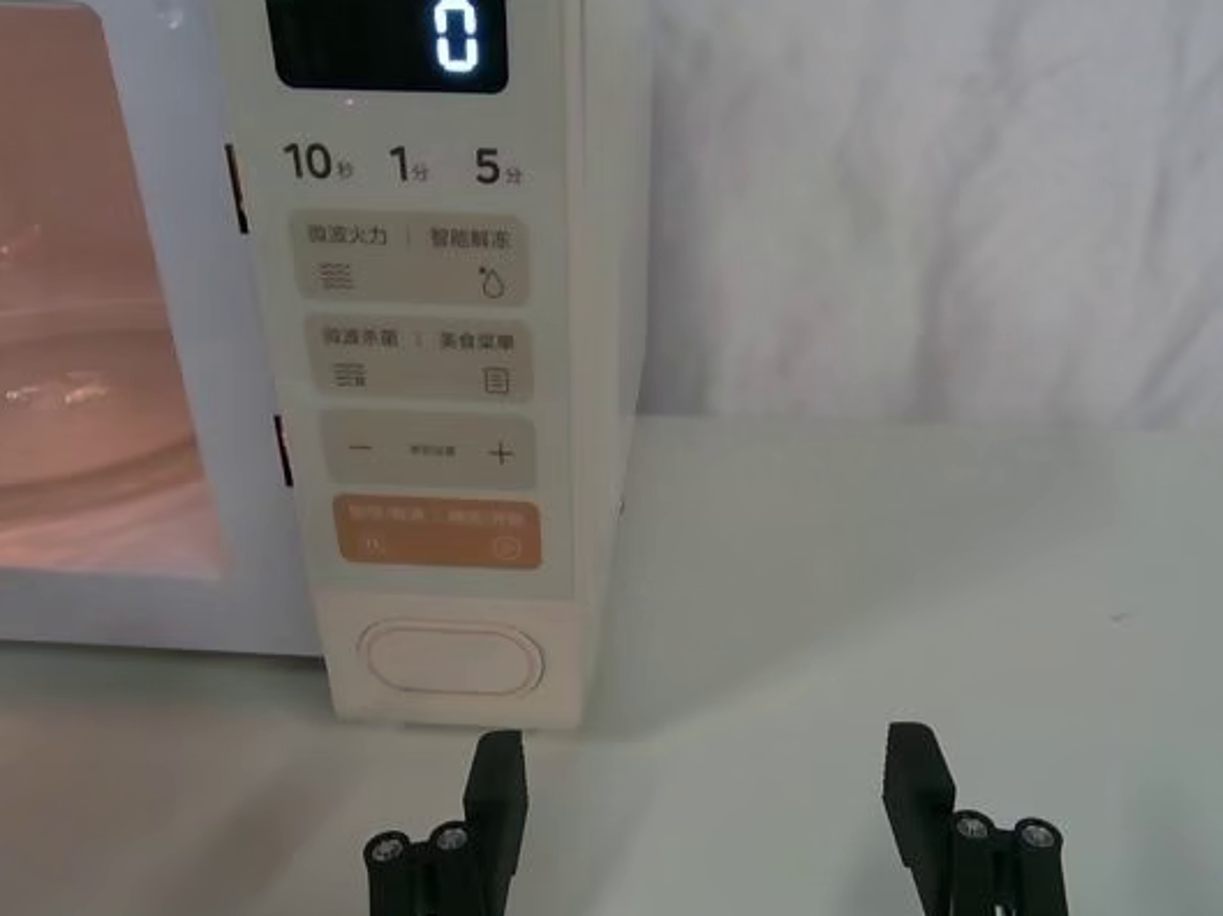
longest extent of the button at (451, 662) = 0.057 meters
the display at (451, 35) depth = 0.200 meters
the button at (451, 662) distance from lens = 0.283 meters
